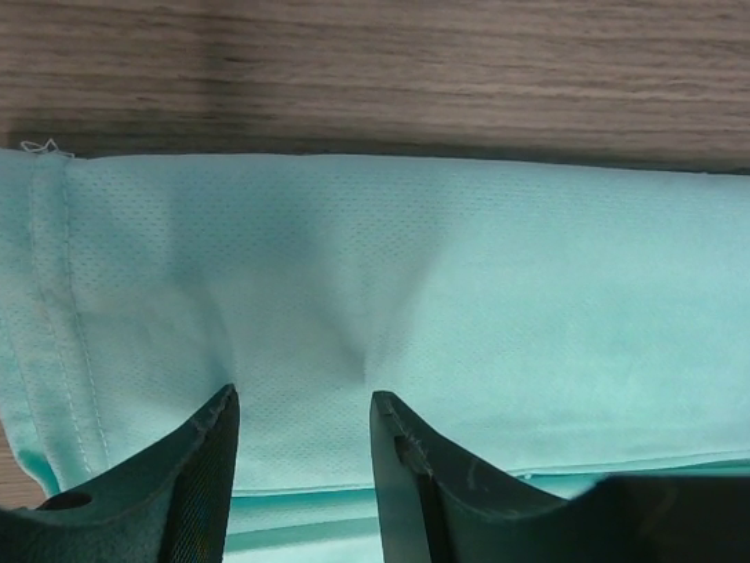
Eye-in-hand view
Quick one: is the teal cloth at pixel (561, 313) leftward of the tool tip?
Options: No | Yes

No

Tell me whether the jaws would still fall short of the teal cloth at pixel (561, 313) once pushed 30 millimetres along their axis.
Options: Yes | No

No

